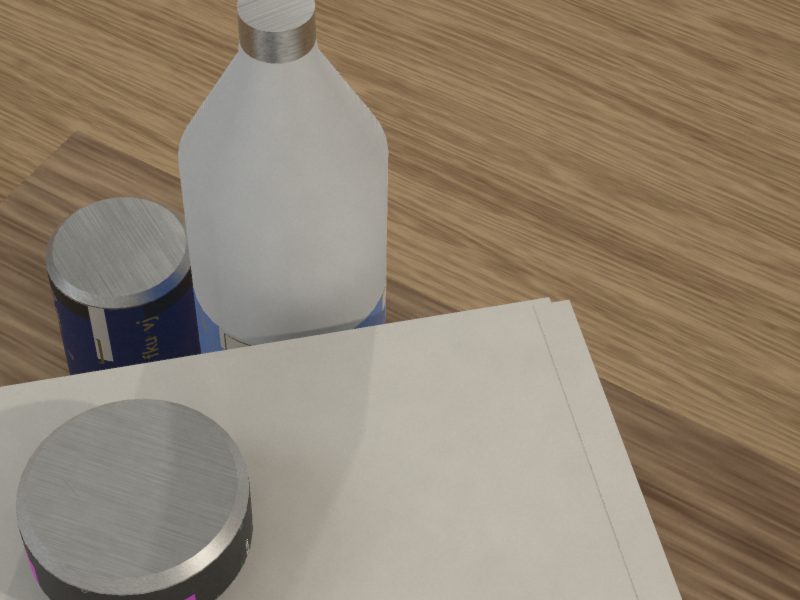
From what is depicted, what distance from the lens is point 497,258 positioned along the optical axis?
178.2 centimetres

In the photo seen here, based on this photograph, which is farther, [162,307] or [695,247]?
[695,247]

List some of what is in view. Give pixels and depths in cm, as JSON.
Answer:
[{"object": "can", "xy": [136, 505], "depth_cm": 60.2}]

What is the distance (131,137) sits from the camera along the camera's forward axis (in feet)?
6.198

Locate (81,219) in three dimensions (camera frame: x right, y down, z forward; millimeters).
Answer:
(-160, -40, 837)

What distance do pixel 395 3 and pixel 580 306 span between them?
51.9 cm

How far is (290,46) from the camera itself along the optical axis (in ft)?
2.084

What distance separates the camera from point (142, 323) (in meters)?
0.818

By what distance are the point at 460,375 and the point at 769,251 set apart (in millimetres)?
1172

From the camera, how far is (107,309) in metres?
0.806

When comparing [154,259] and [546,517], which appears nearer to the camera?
[546,517]

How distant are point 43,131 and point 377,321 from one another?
122.0 cm

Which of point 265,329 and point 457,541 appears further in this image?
point 265,329

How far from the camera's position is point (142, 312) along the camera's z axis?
81.2 cm

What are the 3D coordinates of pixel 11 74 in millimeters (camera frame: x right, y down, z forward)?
(-456, -265, 1953)

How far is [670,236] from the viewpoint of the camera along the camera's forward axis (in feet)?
5.926

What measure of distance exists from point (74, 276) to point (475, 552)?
0.923 feet

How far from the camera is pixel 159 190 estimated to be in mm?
1002
